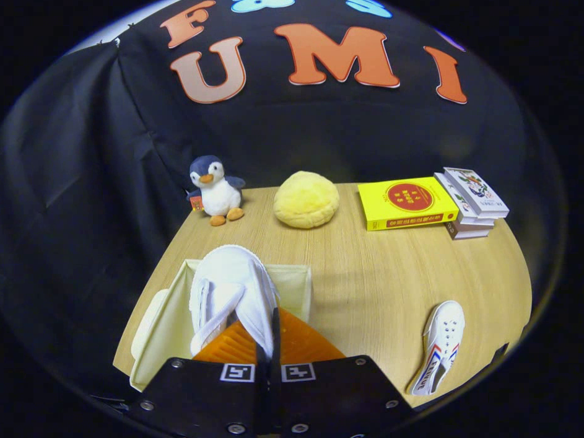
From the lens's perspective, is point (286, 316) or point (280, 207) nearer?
point (286, 316)

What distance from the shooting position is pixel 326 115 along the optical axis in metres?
0.602

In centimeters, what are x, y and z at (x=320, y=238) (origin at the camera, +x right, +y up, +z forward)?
(7.2, -5.6, 50.3)

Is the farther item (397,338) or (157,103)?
(157,103)

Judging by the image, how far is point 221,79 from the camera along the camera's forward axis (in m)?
0.531

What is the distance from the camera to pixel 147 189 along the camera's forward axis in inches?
29.26

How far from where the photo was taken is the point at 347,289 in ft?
1.252

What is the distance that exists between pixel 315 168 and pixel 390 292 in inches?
22.69

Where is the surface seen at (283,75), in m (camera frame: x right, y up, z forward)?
(-0.007, 0.544, 0.505)

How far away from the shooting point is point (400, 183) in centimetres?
56.3

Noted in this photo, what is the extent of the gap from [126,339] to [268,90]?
95.4 cm

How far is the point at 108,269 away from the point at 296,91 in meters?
1.083

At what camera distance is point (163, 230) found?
0.872 metres

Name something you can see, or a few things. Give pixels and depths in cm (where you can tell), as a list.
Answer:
- white canvas shoe [230, 293]
- wooden table [373, 275]: 39.7 cm
- round yellow cushion [306, 199]: 47.4 cm
- open cream storage box [298, 284]
- plush penguin [215, 189]: 54.6 cm
- yellow book [407, 202]: 49.0 cm

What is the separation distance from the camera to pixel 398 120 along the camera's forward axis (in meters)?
0.551

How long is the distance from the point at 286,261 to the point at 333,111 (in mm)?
566

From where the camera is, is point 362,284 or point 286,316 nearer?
point 286,316

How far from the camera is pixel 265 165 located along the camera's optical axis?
80.6cm
